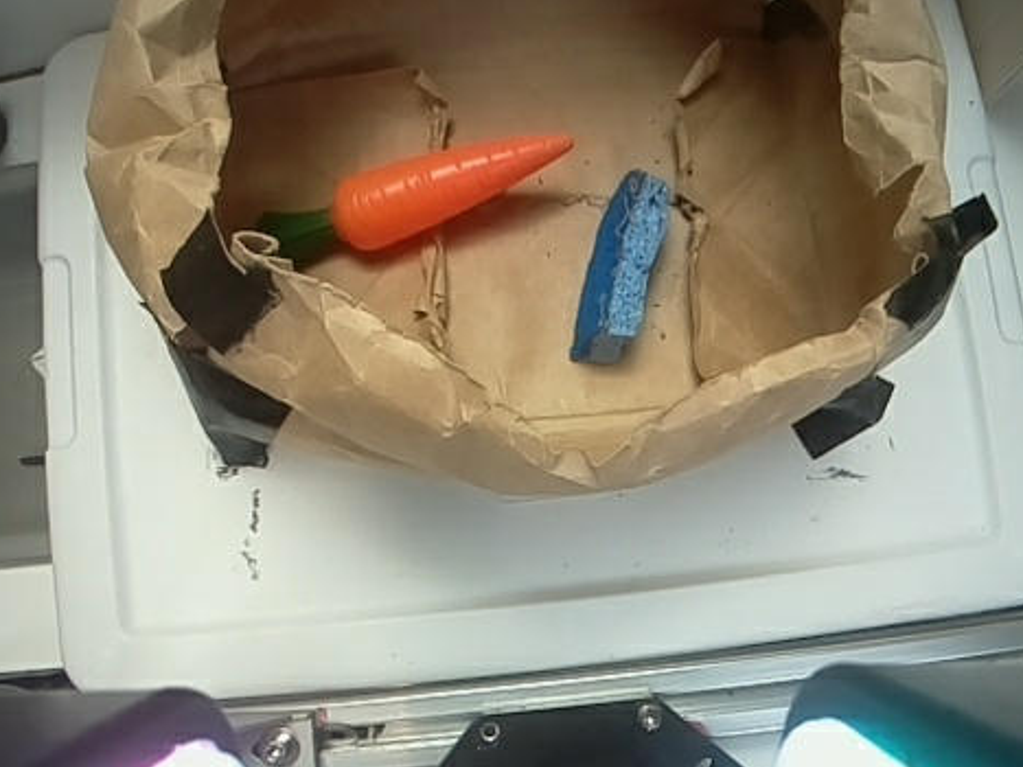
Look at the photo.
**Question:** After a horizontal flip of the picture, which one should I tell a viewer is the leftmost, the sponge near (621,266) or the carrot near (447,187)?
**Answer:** the sponge

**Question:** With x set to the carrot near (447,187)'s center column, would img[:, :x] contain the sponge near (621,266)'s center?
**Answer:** no

